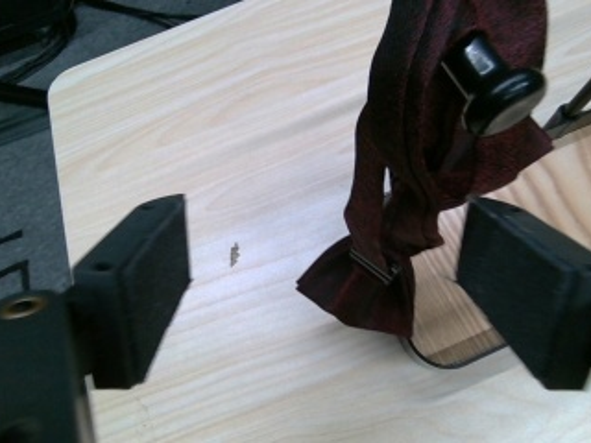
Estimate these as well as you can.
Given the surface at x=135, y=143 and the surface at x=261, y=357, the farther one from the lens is the surface at x=135, y=143.
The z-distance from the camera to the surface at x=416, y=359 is 0.219 m.
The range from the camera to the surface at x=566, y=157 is 0.244 m.
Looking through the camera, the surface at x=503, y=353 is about 0.218 m away.
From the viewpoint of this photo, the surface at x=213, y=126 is 0.304 m away.
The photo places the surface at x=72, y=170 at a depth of 0.308 m.
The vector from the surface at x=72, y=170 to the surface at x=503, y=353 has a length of 0.319 m.
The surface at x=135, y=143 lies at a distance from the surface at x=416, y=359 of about 0.250 m.
